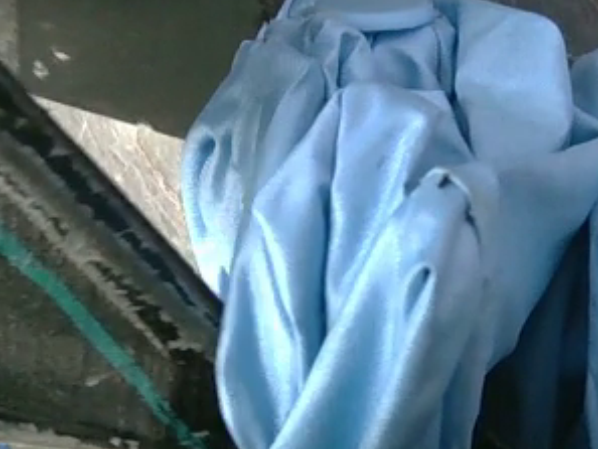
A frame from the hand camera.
sensor-to-point (252,33) distance = 15 cm
direct distance point (252,33)–point (196,409) = 8 cm
point-to-point distance point (403,95)–point (413,288) = 2 cm
point (319,353) depth value = 7 cm
point (196,409) depth estimate = 8 cm
point (558,212) z-depth = 8 cm
